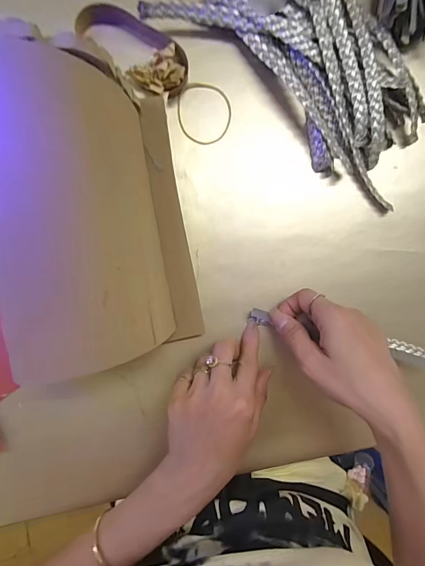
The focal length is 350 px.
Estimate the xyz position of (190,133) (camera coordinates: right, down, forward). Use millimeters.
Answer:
(-19, -133, 318)

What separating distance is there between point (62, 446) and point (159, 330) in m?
0.161

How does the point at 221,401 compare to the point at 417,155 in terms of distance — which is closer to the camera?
the point at 221,401

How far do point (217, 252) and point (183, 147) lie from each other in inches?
3.84

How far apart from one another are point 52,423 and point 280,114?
13.85 inches

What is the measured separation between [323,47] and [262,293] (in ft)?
0.711

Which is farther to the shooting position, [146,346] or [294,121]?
[294,121]

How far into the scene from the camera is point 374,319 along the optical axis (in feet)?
1.130

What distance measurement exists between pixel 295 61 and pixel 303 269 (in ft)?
0.611

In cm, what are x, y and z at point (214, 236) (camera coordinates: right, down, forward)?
(0.3, -4.2, 32.3)

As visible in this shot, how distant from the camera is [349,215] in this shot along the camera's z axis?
1.105ft

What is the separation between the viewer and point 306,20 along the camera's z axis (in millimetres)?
301

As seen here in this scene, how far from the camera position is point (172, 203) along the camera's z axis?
31.4 cm

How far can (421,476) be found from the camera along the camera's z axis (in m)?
0.240

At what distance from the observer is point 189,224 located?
1.053ft

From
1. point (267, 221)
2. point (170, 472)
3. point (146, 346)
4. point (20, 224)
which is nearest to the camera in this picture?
point (20, 224)

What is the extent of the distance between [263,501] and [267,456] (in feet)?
0.134

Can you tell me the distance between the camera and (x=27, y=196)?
226 mm

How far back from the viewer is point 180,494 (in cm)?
27.4

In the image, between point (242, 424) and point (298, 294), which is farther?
point (298, 294)

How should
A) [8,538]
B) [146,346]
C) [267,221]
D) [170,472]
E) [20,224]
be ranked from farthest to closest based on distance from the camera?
1. [8,538]
2. [267,221]
3. [170,472]
4. [146,346]
5. [20,224]

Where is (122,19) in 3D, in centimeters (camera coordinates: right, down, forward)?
(-7.2, -21.5, 29.9)

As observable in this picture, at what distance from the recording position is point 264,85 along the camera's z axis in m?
0.324
